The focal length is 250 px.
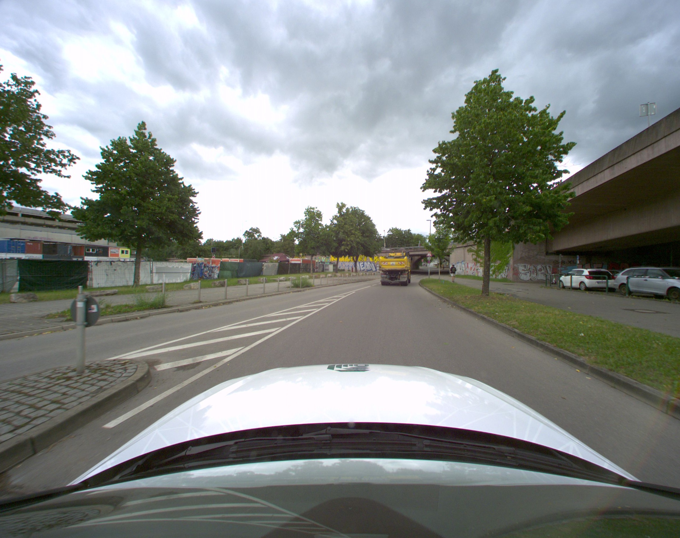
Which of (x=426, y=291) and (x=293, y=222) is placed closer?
(x=426, y=291)

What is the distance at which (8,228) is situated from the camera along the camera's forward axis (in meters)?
69.6

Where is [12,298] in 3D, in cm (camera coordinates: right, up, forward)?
(-1361, -125, 1044)

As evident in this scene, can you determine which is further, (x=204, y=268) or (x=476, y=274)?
(x=476, y=274)

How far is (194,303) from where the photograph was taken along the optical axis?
1032cm

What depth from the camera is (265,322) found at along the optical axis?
7.24 metres

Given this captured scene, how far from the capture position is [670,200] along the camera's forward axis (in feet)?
48.0

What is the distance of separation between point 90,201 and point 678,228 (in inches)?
1330

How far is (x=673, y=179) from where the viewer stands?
13295 millimetres

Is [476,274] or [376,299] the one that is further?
[476,274]

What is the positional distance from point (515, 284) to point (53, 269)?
112 ft

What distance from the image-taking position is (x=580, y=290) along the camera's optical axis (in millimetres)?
15668

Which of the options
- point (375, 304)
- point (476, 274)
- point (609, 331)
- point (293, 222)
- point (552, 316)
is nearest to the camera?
point (609, 331)

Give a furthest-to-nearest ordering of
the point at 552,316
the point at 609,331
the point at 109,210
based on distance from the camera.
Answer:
the point at 109,210 > the point at 552,316 > the point at 609,331

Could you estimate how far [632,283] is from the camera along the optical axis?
1284 centimetres

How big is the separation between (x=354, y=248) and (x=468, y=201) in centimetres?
3259

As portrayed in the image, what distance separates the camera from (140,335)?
5.79m

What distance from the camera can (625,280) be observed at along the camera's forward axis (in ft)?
43.1

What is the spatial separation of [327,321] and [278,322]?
1392 mm

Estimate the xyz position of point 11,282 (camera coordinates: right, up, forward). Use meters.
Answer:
(-17.82, -0.78, 13.60)

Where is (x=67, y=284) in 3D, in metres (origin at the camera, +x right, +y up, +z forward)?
(-17.26, -1.06, 15.82)

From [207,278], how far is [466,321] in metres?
24.6

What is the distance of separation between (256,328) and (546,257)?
103ft
